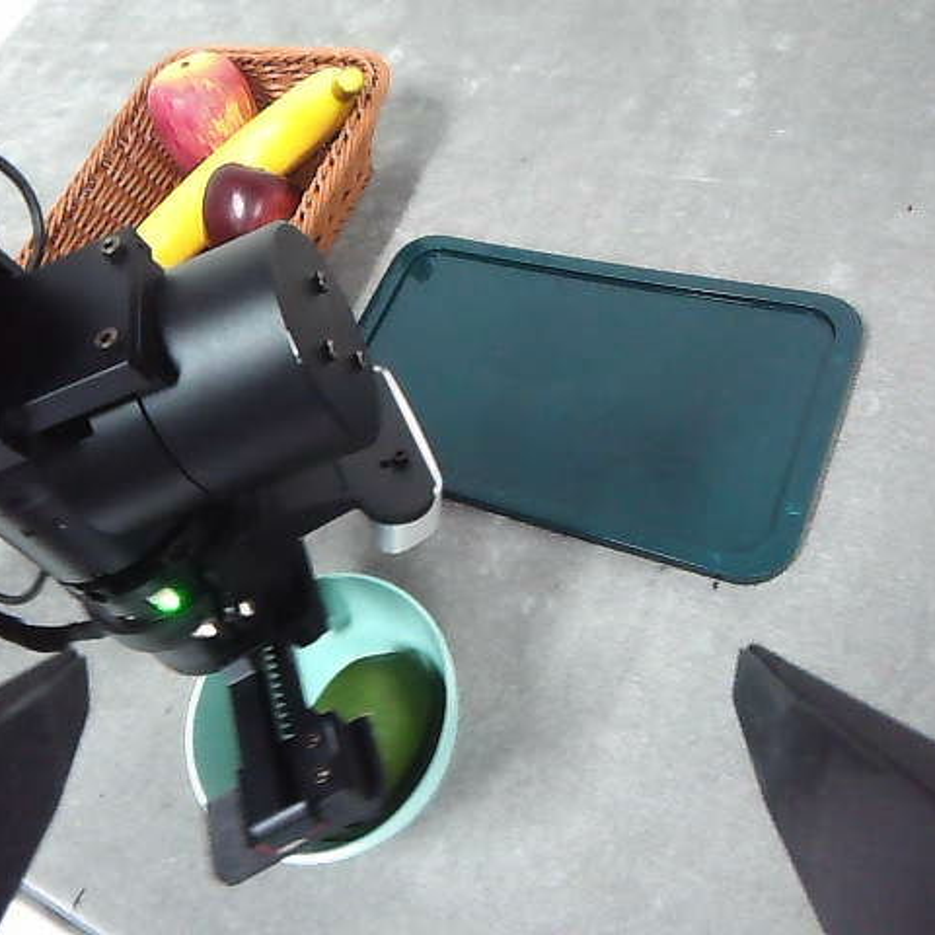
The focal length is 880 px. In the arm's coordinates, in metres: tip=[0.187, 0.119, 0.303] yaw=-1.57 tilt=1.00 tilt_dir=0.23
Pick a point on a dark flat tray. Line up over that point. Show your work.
Dark flat tray: pixel (614, 400)
Where the gripper would land: (644, 925)
Error right in the image ~ 0.021 m (measured in the arm's xy plane; from this camera angle, the point appears left of the landing spot)
Error up in the image ~ 0.243 m
Image right, in the arm's axes = (cos(yaw), sin(yaw)) = (cos(-1.57), sin(-1.57)) = (0.001, -1.000)
Image up, in the arm's axes = (-sin(yaw), cos(yaw)) = (1.000, 0.001)
Move = error right * image right + error up * image up = 0.021 * (0.001, -1.000) + 0.243 * (1.000, 0.001) = (0.243, -0.021) m
New position = tip + move = (0.187, 0.119) + (0.243, -0.021) = (0.430, 0.098) m
Length of the move = sqrt(0.243**2 + (-0.021)**2) = 0.244 m
Lined up before moving (within 0.02 m)? 0.244 >= 0.02, so no
